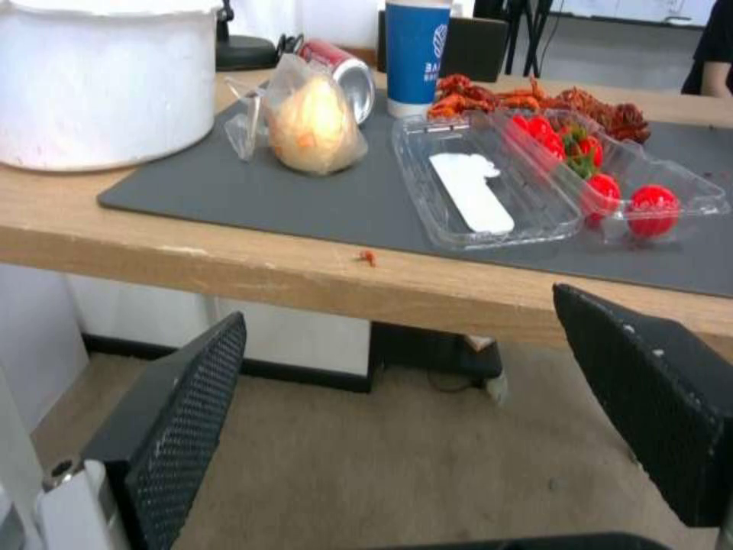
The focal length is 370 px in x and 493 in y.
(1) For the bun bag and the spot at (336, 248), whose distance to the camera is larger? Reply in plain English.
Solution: The bun bag, by depth.
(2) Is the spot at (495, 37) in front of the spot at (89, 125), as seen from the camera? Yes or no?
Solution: no
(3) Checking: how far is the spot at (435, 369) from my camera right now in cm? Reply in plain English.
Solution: Maybe 123.8 cm.
